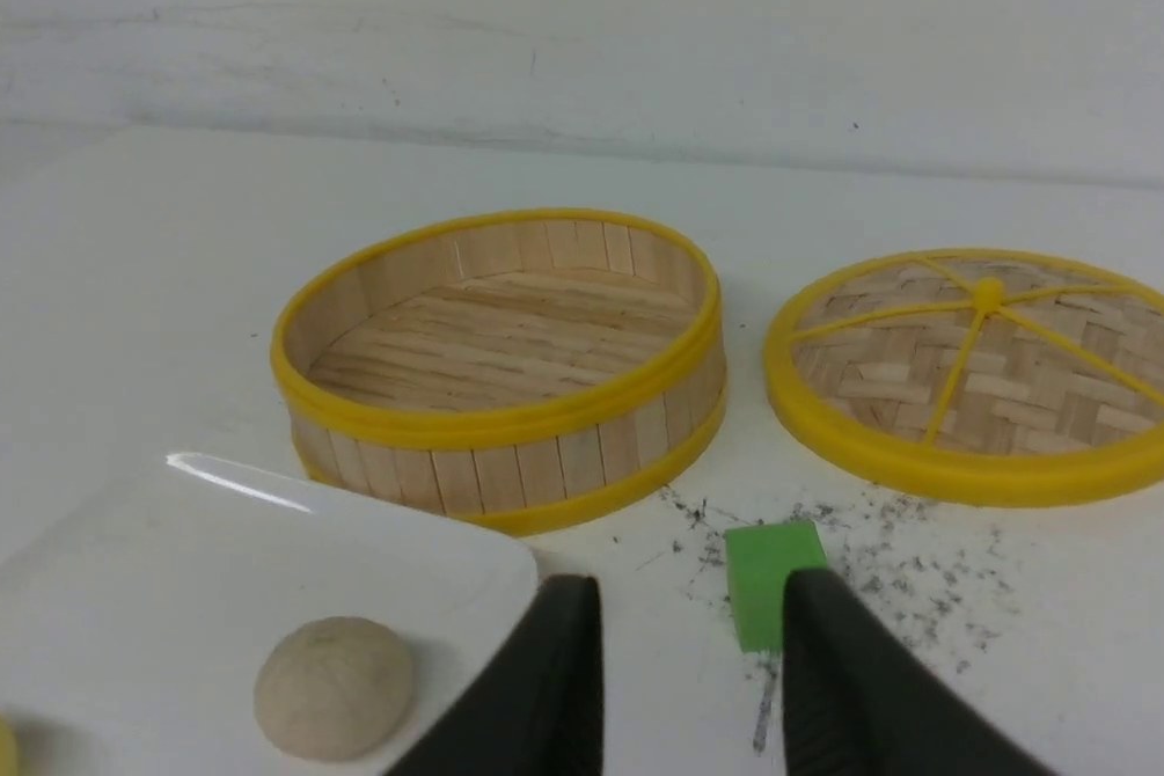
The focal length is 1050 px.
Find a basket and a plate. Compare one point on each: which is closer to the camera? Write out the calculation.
Basket: pixel (502, 360), depth ≈ 54.3 cm
Plate: pixel (110, 638), depth ≈ 42.4 cm
Comparison: 42.4 < 54.3
Closer: plate
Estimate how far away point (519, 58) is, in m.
0.858
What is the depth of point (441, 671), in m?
0.391
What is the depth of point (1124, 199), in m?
0.698
